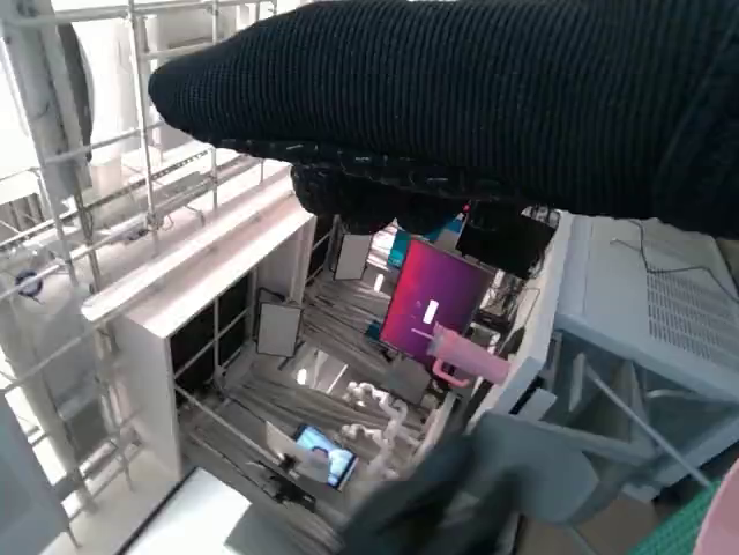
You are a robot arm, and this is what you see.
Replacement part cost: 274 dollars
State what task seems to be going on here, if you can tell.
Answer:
No clear task can be made out, as the gripper isn't plainly handling anything in this tilted view of a workspace.
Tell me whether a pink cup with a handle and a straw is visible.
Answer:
Yes, it is.
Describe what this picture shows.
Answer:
A tilted view of a bright indoor workspace shows a black ribbed object across the top, a metal wire rack on the left, and lit screens and a pink tumbler near the middle.
Say the depth of point (438, 67). Round it. Tell me briefly.
Answer:
Approximately 3 inches.
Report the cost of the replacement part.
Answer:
274 dollars
